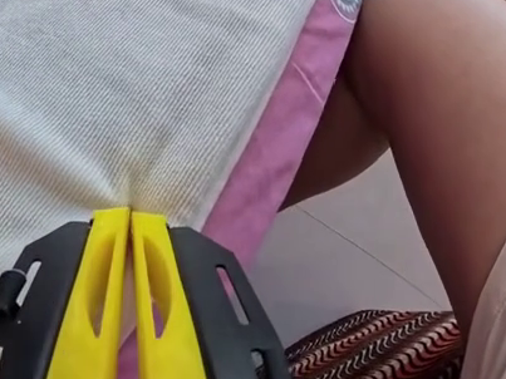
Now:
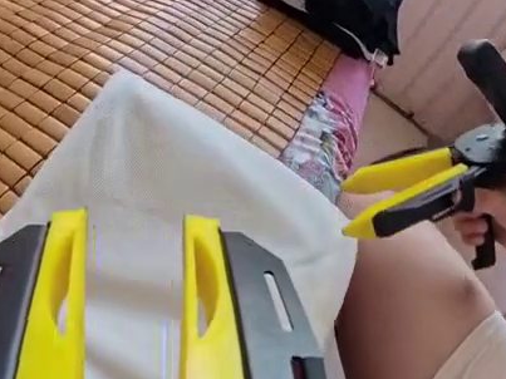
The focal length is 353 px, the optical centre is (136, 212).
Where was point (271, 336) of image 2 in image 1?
moved
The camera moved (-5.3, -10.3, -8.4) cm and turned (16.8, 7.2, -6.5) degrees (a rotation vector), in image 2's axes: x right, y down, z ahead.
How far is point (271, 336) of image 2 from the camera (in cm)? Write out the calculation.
Same point in image 1: it moved, so can't triangulate
Estimated depth ≈ 7.8 cm
